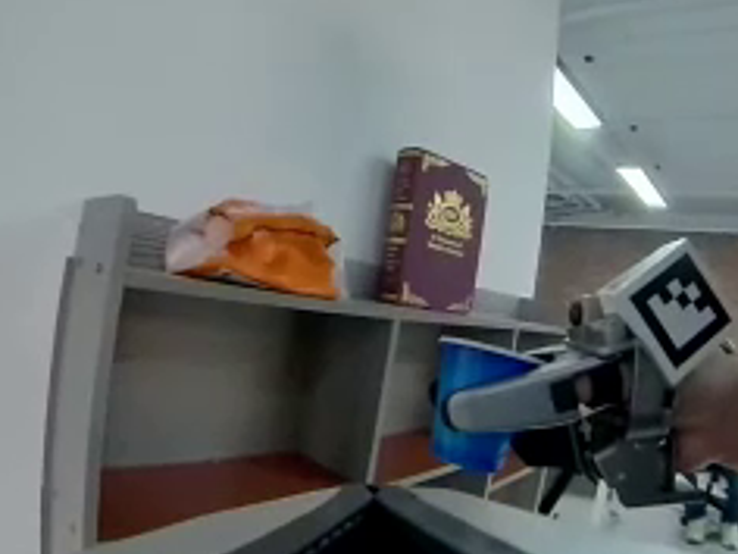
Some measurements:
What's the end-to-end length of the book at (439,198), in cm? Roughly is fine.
23 cm end to end.
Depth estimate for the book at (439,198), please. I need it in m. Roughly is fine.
0.68 m from the camera.
